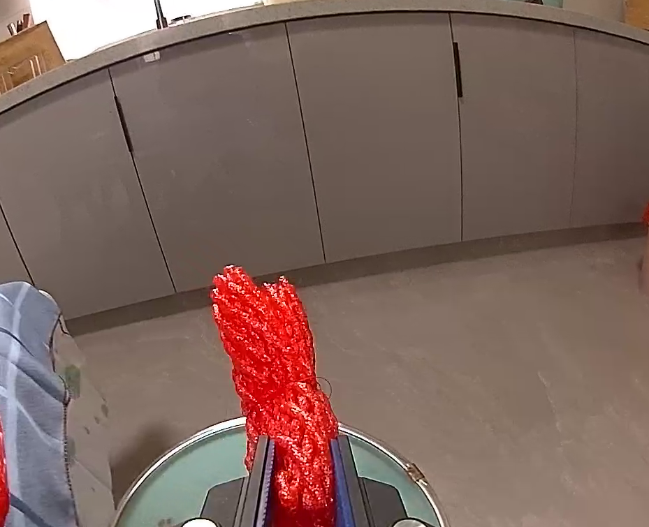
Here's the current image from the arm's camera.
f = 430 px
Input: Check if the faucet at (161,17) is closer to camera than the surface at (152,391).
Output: No
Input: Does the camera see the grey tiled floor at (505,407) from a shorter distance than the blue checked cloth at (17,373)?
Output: No
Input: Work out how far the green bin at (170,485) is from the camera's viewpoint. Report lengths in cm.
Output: Estimated at 26.3 cm.
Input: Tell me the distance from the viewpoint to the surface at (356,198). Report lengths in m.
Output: 1.130 m from the camera.
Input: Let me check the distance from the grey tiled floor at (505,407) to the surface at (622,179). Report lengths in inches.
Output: ~39.0 in
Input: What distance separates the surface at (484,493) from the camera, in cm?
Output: I'd estimate 61.3 cm.
